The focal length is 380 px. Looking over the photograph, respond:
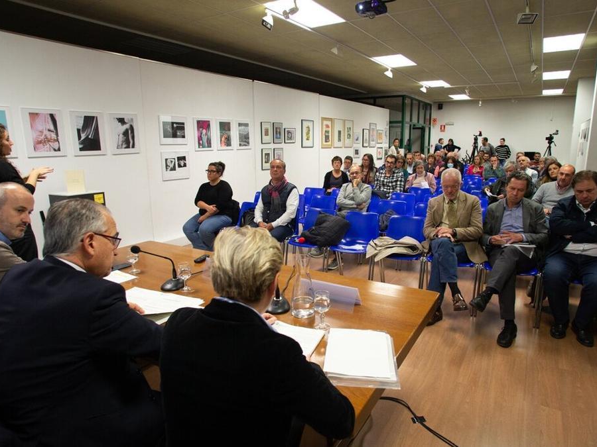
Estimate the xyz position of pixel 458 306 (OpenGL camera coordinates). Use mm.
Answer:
(1433, -741, -3398)

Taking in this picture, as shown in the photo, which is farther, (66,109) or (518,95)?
(518,95)

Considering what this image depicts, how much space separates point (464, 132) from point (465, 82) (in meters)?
5.56

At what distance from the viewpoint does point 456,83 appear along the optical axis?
1061cm

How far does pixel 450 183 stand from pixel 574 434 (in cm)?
210

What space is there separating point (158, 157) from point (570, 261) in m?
5.11

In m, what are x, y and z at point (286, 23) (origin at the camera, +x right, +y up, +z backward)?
(-0.17, 2.79, -5.36)

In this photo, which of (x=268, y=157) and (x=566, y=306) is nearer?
(x=566, y=306)

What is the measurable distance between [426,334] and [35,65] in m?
4.84

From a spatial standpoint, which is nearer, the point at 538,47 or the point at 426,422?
the point at 426,422

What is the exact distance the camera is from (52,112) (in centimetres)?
439

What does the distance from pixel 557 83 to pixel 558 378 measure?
1086cm

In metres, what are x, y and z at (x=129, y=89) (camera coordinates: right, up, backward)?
(-2.24, 1.79, -5.16)

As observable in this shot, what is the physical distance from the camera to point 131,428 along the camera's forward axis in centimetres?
124

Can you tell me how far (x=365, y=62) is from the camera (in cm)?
787

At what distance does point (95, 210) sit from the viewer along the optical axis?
1.40 metres

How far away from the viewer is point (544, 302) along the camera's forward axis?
3.83 meters

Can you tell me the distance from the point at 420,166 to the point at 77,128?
16.5ft

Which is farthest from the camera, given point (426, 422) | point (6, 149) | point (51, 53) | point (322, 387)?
point (51, 53)

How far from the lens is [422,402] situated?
2.35m

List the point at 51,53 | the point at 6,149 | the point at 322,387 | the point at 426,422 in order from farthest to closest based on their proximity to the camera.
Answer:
the point at 51,53
the point at 6,149
the point at 426,422
the point at 322,387

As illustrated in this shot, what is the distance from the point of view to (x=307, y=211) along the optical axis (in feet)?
14.9

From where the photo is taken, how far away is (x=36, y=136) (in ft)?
14.0
